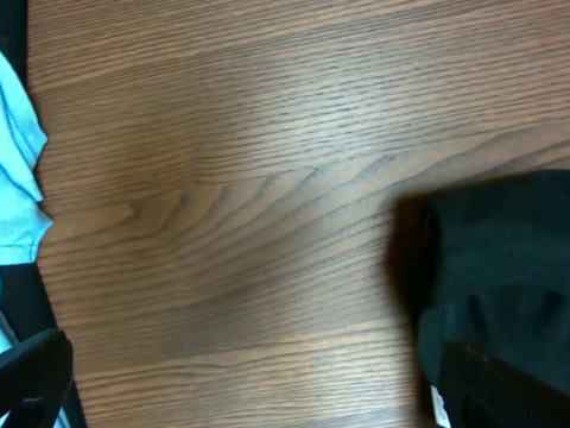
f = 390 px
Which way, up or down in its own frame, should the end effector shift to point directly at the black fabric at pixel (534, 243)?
down

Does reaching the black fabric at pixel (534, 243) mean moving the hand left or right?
right

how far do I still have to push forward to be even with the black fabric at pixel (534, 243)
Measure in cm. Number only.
15.9

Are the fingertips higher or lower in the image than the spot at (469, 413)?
higher

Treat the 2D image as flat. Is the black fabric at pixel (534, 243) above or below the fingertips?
above

